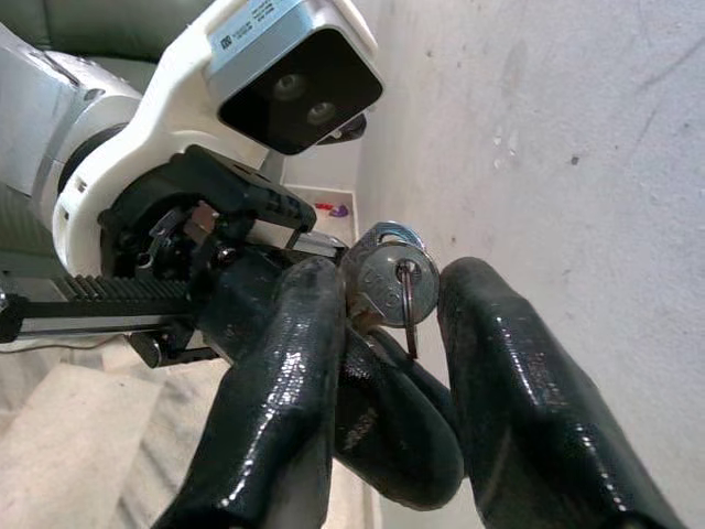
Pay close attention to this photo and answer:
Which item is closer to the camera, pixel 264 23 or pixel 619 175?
pixel 264 23

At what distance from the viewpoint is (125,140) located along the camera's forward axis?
126 millimetres

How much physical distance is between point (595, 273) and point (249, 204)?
10.09 inches

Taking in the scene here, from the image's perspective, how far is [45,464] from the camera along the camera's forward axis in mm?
902

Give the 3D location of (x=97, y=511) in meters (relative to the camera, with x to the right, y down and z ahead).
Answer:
(-0.487, 0.484, 0.851)

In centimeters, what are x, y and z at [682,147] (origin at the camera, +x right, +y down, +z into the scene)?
(17.6, -6.0, 23.5)

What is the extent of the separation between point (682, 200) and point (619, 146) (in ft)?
0.21

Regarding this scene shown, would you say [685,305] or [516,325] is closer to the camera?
[516,325]

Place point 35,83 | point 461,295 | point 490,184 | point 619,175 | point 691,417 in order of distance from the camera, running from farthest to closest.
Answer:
point 490,184, point 619,175, point 691,417, point 35,83, point 461,295

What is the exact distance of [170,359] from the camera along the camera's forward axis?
12.8 cm

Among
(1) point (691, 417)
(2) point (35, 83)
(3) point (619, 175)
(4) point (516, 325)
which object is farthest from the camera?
(3) point (619, 175)

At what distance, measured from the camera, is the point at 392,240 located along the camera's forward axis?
12.2cm

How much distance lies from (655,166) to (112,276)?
0.28 meters

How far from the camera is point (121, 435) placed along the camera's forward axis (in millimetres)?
965

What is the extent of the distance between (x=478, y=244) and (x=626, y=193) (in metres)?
0.22

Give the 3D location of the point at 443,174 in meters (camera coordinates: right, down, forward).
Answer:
(0.134, -0.123, 0.649)

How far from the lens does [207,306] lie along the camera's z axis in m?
0.12

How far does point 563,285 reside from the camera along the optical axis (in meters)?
0.33

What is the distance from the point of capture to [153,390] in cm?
106.1

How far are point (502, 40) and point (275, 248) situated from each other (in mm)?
460

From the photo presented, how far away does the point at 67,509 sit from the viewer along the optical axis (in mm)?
849

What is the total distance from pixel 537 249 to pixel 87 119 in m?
0.33

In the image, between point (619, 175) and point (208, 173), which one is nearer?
point (208, 173)
